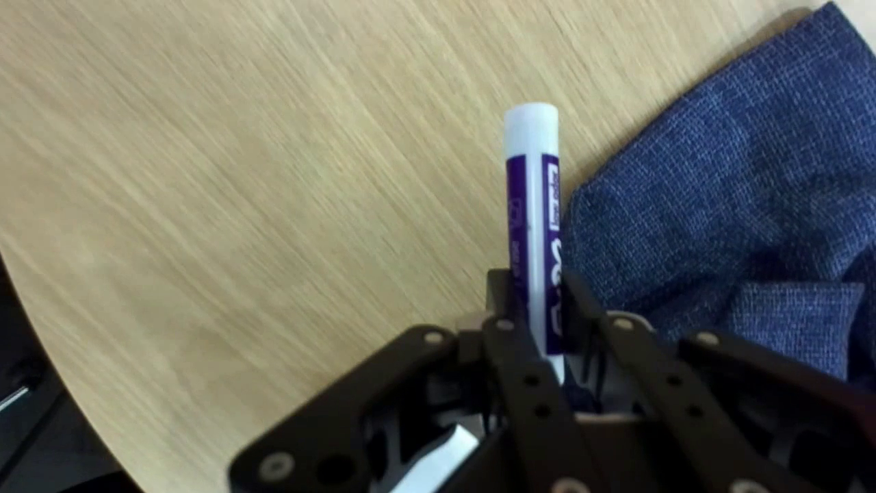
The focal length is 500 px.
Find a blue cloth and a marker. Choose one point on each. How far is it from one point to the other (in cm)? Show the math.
Blue cloth: pixel (718, 172), depth ≈ 27.7 cm
Marker: pixel (536, 206), depth ≈ 15.8 cm
Gap across the image ≈ 12.6 cm
Depth gap = 27.7 - 15.8 = 11.9 cm
Distance = √(gap across the image² + depth gap²) = √(12.6² + 11.9²) = 17.3 cm
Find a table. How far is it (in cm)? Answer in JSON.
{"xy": [239, 172], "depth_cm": 26.8}
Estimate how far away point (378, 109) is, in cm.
26.2
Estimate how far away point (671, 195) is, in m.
0.276
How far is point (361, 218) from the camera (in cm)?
27.9
